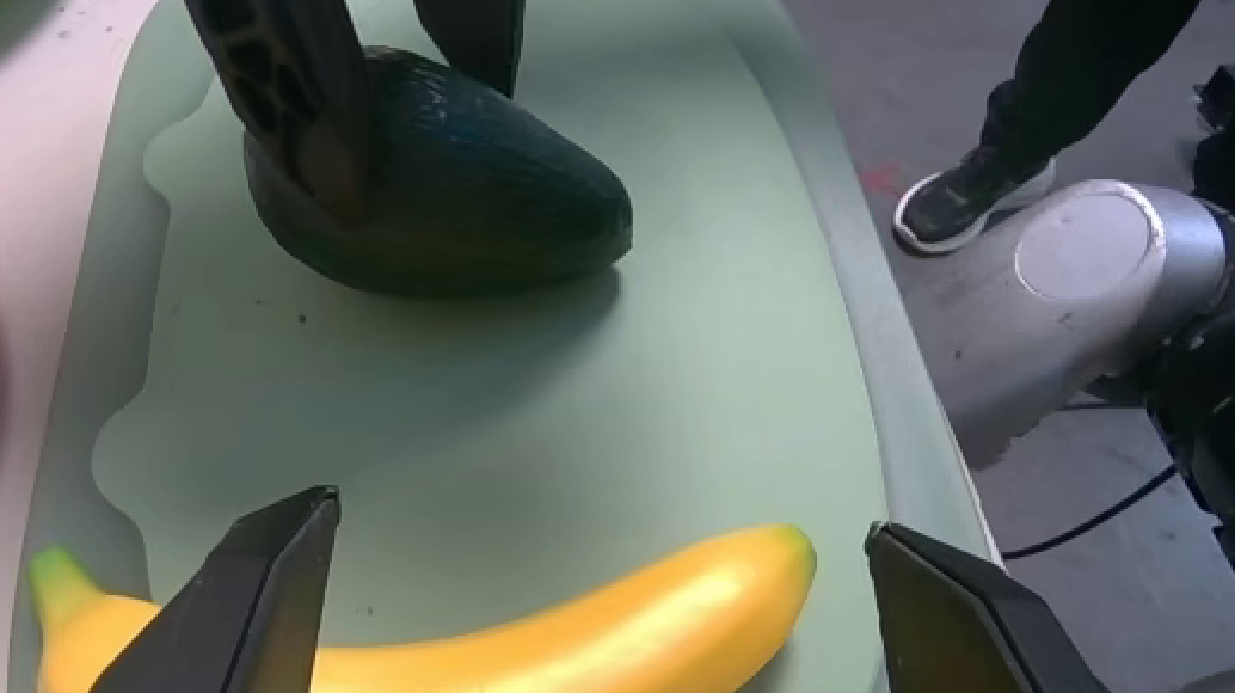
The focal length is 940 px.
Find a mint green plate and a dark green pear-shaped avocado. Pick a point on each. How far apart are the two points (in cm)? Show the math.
Mint green plate: pixel (521, 448), depth ≈ 22.2 cm
Dark green pear-shaped avocado: pixel (486, 204), depth ≈ 21.1 cm
Offset across the image ≈ 5.5 cm
Depth offset = 22.2 − 21.1 = 1.1 cm
Distance = √(offset across the image² + depth offset²) = √(5.5² + 1.1²) = 5.6 cm
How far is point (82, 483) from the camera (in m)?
0.218
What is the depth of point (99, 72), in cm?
28.5
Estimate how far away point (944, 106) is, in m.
1.284
